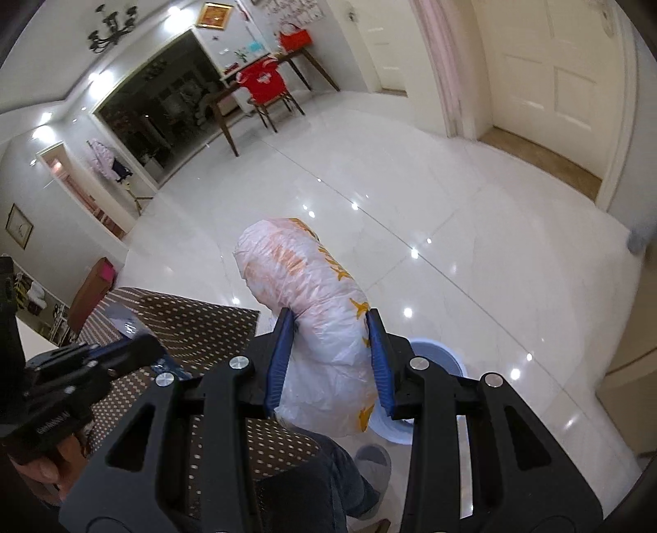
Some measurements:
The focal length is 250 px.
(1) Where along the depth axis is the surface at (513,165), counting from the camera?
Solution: Approximately 103.8 centimetres.
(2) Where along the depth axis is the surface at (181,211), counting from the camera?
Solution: Approximately 244.1 centimetres.
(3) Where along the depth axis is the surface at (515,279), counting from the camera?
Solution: Approximately 74.8 centimetres.
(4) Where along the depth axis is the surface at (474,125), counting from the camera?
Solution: Approximately 120.8 centimetres.
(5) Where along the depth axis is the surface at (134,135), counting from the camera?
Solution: Approximately 346.8 centimetres.
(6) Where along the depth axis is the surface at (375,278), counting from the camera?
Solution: Approximately 101.1 centimetres.
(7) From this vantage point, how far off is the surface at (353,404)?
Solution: Approximately 10.7 centimetres.
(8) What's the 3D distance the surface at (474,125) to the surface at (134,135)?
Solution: Approximately 543.1 centimetres.
